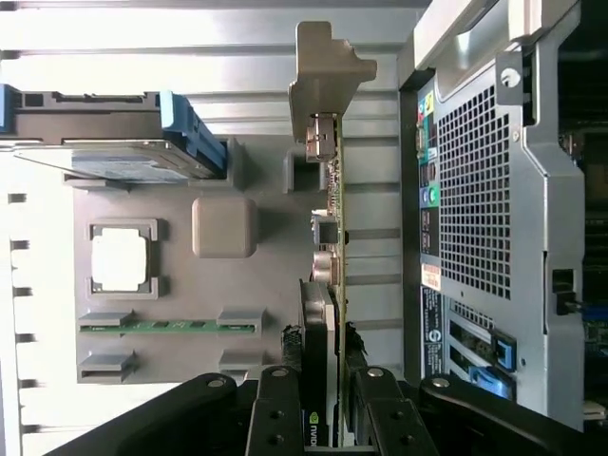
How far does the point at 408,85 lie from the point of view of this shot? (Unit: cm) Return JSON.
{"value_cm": 29.8}
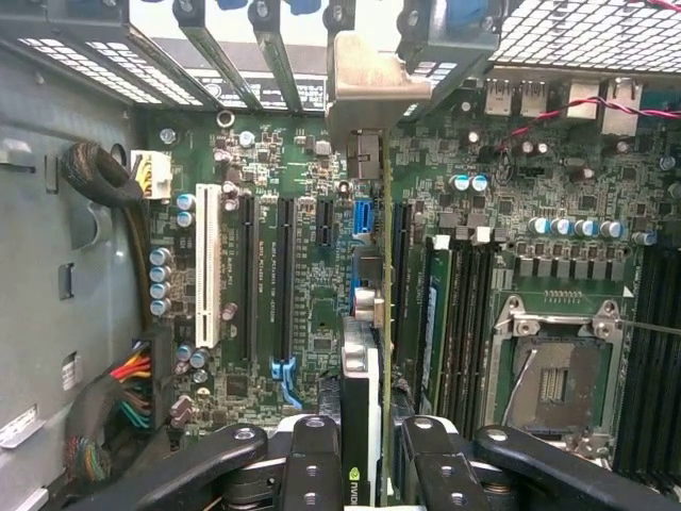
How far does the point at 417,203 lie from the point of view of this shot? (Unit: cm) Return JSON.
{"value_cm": 22.8}
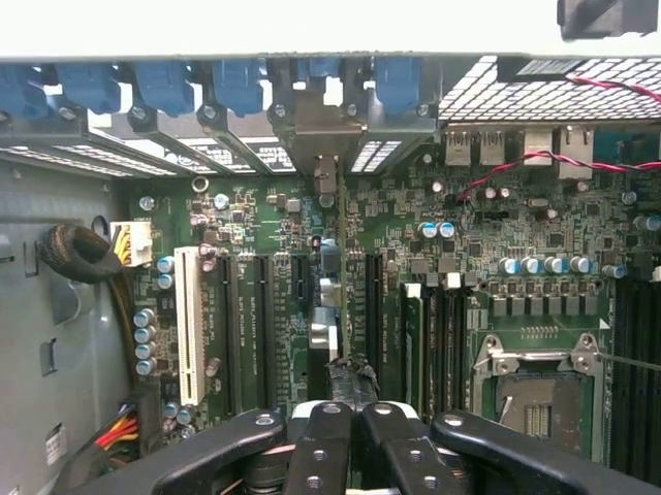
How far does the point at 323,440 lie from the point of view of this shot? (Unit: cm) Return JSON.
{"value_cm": 8.9}
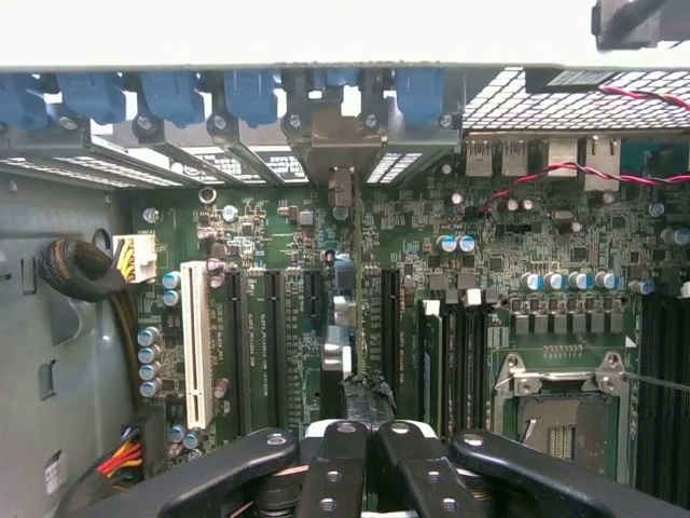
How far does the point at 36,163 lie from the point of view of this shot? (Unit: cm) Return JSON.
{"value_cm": 13.6}
